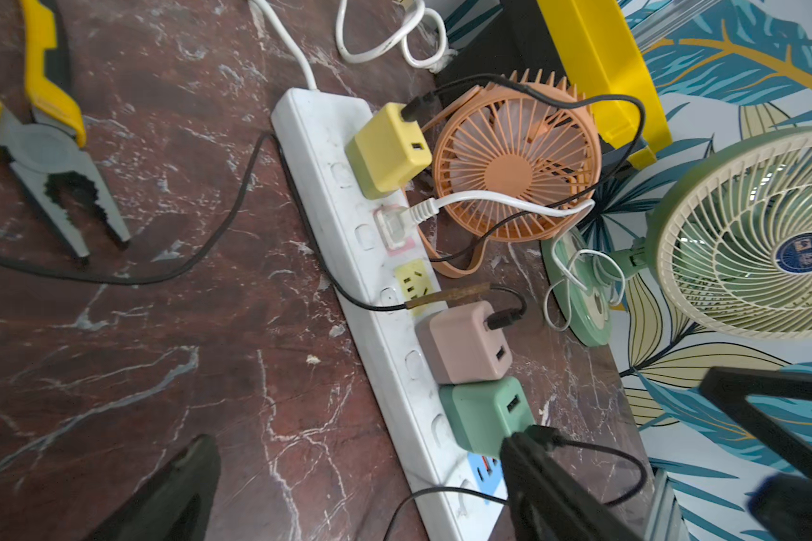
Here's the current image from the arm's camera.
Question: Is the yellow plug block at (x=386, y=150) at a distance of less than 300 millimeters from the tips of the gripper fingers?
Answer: Yes.

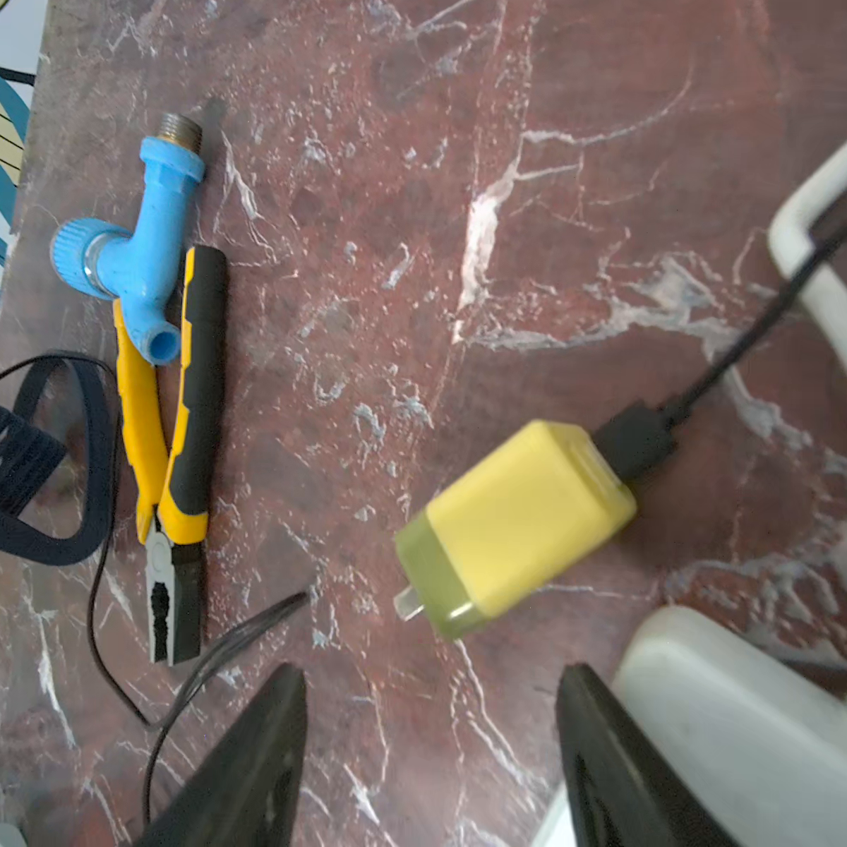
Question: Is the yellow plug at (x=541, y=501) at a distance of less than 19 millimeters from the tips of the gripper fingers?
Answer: No.

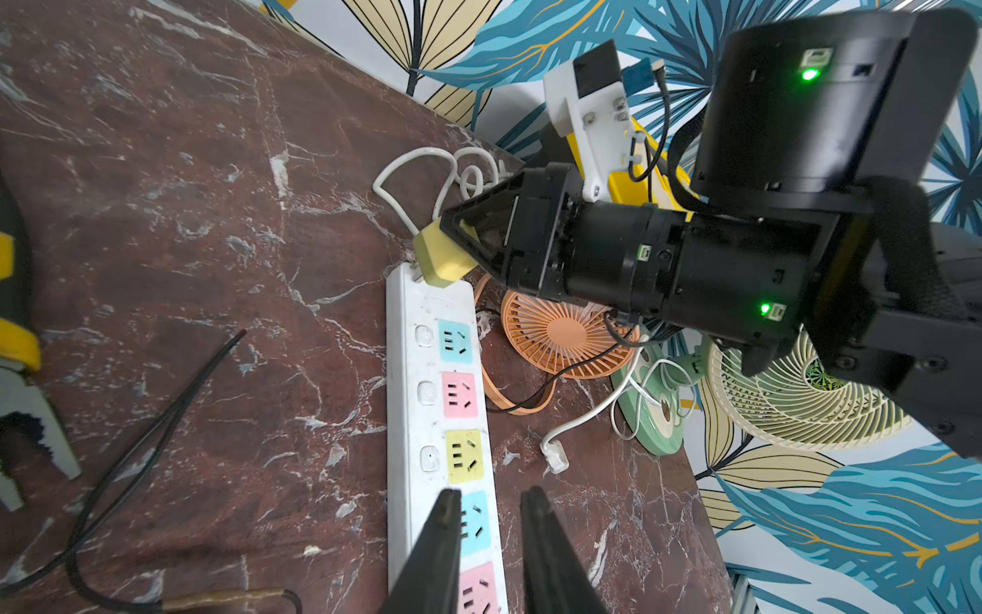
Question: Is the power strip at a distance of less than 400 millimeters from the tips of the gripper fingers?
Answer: Yes.

